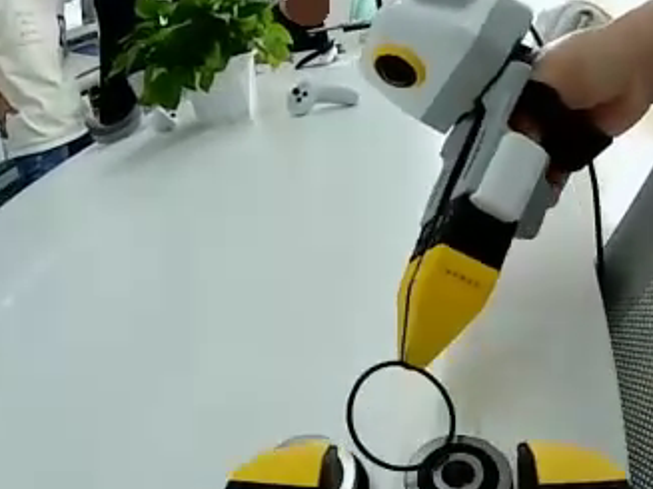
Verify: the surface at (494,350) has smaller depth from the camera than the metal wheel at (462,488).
No.

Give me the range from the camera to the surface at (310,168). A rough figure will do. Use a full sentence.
In camera coordinates, the surface at (310,168) has a depth of 493 mm.

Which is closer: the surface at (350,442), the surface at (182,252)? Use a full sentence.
Depth-wise, of the surface at (350,442) and the surface at (182,252), the nearer is the surface at (350,442).

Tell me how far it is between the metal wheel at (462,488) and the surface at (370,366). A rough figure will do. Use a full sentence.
Measured point to point, the metal wheel at (462,488) and the surface at (370,366) are 93 mm apart.

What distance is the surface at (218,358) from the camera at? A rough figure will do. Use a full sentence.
The range from the camera to the surface at (218,358) is 253 mm.

